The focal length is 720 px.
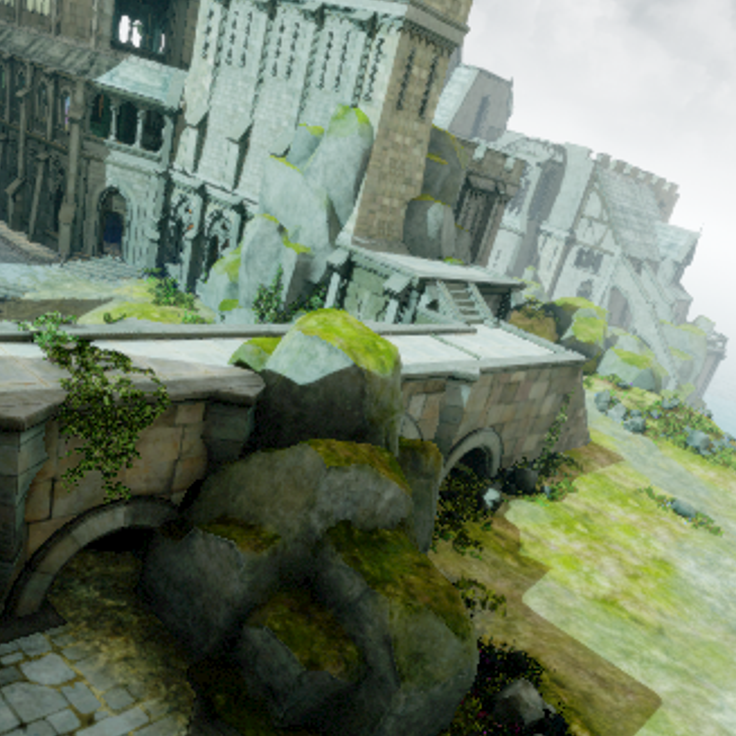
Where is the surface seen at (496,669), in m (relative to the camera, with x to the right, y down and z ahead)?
(3.06, 7.18, 16.15)

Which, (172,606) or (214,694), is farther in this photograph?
(172,606)

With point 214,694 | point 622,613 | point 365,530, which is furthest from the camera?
point 622,613

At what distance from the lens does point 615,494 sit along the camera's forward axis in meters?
30.3

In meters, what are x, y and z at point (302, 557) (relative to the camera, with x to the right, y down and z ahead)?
(-1.34, 3.90, 14.28)

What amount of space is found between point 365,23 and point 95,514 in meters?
24.7

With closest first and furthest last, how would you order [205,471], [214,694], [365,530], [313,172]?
[214,694] → [365,530] → [205,471] → [313,172]

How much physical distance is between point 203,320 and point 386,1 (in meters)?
14.9

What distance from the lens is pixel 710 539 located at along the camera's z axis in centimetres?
2828

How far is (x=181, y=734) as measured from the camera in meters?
12.5

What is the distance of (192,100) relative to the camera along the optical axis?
40.3 meters

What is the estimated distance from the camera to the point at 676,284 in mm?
79630

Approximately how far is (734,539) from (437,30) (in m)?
24.3

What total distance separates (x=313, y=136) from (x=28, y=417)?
78.0 ft

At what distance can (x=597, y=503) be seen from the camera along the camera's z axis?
94.5ft

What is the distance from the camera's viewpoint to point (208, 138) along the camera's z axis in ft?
129

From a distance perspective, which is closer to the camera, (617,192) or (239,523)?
(239,523)

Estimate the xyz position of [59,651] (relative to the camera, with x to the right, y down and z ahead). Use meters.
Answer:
(-6.28, 5.77, 13.82)

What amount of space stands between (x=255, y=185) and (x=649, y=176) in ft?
189

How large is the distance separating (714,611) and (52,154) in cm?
3983

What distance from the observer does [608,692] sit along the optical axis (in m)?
16.9

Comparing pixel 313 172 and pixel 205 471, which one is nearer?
pixel 205 471

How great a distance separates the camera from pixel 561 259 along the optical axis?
74.1 m
